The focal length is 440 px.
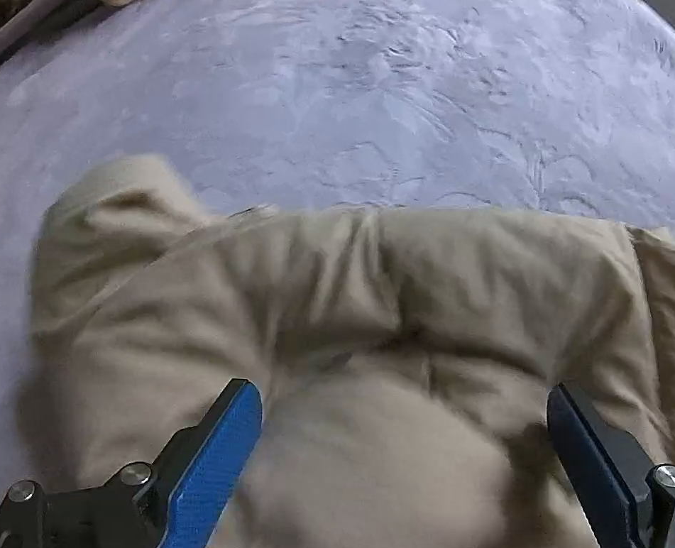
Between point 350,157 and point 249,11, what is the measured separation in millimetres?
228

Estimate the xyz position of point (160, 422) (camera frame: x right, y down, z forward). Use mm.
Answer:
(-49, 39, 106)

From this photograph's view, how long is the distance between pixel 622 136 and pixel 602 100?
41mm

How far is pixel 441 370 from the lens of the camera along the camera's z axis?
11.4 cm

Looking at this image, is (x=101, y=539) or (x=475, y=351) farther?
(x=475, y=351)

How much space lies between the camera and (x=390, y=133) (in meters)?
0.29

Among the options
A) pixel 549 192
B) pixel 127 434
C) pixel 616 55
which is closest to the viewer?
pixel 127 434

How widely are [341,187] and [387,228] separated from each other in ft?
0.49

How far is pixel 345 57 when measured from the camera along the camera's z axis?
12.76 inches

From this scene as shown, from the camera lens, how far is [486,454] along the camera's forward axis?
0.10 meters

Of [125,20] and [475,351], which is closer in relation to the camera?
[475,351]

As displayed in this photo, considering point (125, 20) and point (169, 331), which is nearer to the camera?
point (169, 331)

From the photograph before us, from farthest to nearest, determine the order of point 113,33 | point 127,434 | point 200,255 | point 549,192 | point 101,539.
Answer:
point 113,33, point 549,192, point 200,255, point 127,434, point 101,539

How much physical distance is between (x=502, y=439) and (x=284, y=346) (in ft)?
0.21

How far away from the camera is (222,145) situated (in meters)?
0.28

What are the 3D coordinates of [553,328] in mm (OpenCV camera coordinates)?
(59, 15, 110)

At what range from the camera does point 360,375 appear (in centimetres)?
11.8

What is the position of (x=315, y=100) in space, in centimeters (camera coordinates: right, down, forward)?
(-1.9, -12.7, 30.4)

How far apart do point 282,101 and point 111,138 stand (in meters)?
0.14

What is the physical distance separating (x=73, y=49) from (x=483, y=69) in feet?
1.45

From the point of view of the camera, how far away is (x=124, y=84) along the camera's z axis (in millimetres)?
334

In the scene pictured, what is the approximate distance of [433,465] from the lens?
0.323 ft

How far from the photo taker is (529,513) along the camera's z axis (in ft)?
0.29
